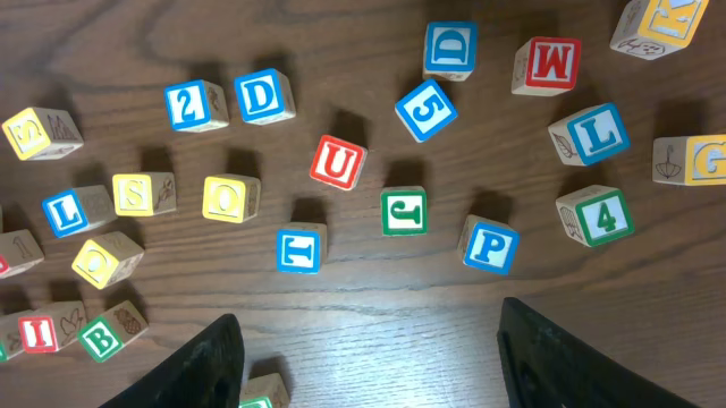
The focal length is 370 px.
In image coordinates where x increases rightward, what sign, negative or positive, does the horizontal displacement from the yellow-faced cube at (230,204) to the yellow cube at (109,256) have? Negative.
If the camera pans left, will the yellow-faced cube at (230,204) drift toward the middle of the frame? Yes.
